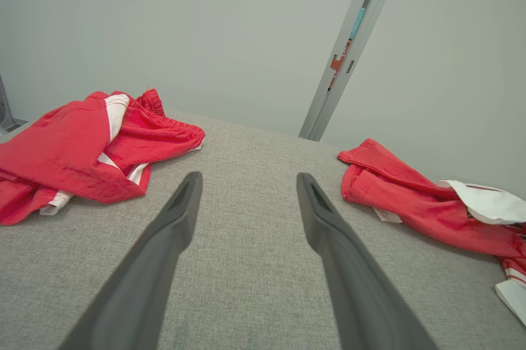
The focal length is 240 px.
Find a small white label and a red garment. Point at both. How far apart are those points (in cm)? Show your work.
Small white label: at (388, 217), depth ~ 28.7 cm
Red garment: at (84, 152), depth ~ 21.1 cm
Difference across the image ~ 33.0 cm
Depth difference = 28.7 - 21.1 = 7.6 cm
Distance = sqrt(difference across the image**2 + depth difference**2) = sqrt(33.0**2 + 7.6**2) = 33.9 cm
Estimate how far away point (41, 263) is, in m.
0.17
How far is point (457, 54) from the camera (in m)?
0.61
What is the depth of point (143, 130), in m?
0.28
